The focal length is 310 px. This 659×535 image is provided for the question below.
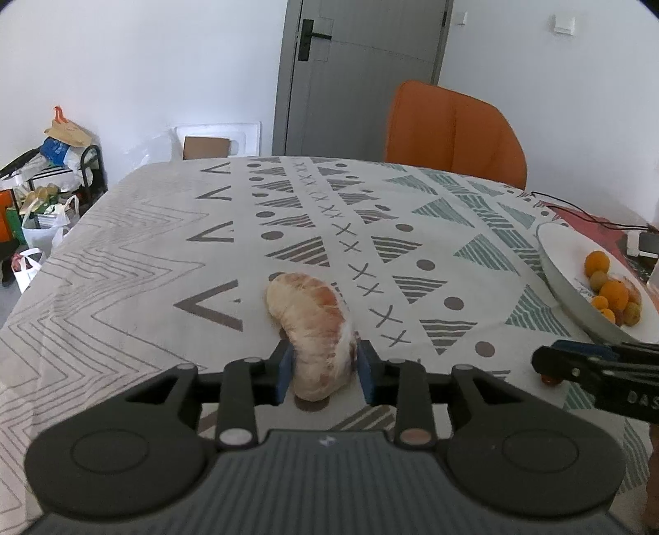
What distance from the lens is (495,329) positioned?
20.8 centimetres

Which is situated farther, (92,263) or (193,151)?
(193,151)

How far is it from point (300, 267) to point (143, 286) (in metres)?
0.119

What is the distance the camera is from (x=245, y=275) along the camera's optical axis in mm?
214

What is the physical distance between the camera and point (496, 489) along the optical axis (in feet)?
0.130

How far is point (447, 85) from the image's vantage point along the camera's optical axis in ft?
4.469

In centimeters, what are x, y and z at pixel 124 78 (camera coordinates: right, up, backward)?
(-104.6, 101.3, -107.4)

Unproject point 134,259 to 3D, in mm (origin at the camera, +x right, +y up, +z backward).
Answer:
(-155, 13, -213)

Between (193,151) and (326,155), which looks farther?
(326,155)

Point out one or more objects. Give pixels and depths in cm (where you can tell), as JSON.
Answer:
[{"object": "black cable", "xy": [590, 217]}, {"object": "peeled pink citrus segment", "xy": [313, 325], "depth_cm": 15.1}, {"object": "grey door", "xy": [363, 70], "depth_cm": 134.9}]

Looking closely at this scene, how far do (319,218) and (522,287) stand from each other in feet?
0.685

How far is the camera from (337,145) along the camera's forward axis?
5.234 ft

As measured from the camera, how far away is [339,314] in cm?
15.8

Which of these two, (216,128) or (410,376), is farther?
(216,128)

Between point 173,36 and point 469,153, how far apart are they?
1456 millimetres

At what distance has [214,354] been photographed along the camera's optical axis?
162 millimetres

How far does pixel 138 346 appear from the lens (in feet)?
0.503

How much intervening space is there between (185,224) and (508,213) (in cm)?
42.7
